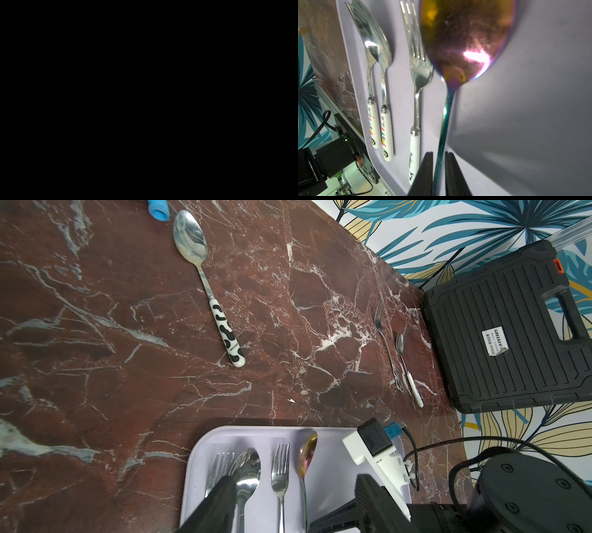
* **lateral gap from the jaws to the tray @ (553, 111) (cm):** right by 5
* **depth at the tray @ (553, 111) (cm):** 6
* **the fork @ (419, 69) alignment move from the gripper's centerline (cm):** left by 1, up by 6
